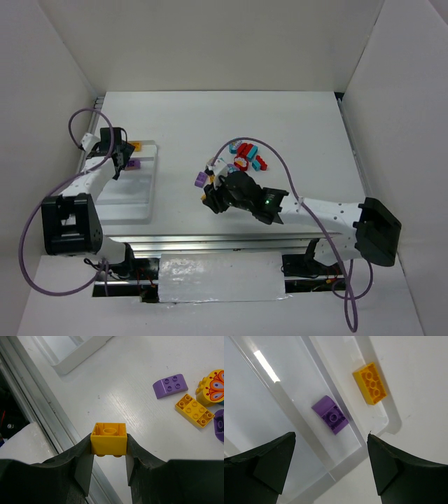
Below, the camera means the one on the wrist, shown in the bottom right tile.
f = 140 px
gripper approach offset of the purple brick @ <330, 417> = 0.057 m
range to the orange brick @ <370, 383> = 0.235 m
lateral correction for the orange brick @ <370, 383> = 0.065 m right
